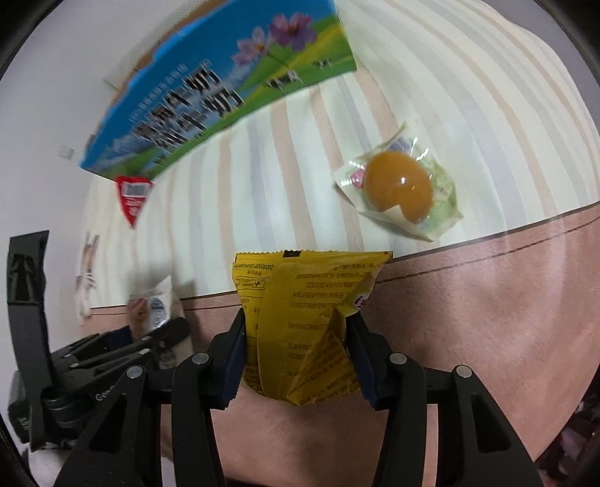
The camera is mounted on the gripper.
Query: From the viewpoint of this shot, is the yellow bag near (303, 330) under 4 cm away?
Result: no
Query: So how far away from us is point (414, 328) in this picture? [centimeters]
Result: 12.3 cm
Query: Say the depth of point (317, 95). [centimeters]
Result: 16.2 cm
